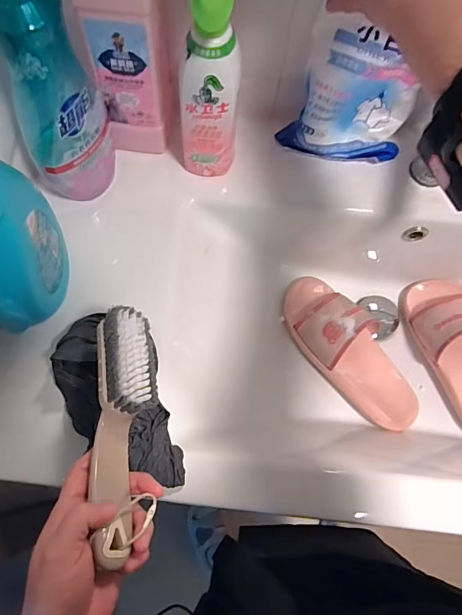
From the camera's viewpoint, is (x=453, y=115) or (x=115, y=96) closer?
(x=453, y=115)

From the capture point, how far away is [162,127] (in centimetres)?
54.2

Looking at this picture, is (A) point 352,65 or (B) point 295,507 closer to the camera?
(B) point 295,507

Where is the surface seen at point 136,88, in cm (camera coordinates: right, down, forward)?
(-10.6, -23.7, 48.8)

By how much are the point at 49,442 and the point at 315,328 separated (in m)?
0.377

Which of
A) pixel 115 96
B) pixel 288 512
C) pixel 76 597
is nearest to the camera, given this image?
pixel 76 597

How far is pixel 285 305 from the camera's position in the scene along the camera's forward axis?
636mm

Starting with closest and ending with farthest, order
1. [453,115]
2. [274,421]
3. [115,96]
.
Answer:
[453,115]
[115,96]
[274,421]

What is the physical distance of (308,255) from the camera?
25.75 inches

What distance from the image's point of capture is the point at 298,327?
619 millimetres

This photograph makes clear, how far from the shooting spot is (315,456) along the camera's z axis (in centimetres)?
55.8

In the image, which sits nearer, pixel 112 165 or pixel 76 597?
pixel 76 597

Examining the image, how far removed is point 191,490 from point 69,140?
39.3cm

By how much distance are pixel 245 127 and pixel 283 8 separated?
12.9 centimetres

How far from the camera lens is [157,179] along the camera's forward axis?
61.9 cm

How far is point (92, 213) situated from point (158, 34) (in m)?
0.237

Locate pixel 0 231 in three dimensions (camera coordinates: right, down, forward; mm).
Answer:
(-199, -64, 356)

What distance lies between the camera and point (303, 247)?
63.5 cm

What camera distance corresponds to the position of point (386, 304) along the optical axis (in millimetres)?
702

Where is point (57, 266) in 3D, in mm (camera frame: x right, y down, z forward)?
(-192, -44, 457)

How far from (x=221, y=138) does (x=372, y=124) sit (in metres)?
0.206

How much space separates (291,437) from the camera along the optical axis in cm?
56.8

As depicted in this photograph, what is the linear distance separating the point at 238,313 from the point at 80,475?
35.2cm
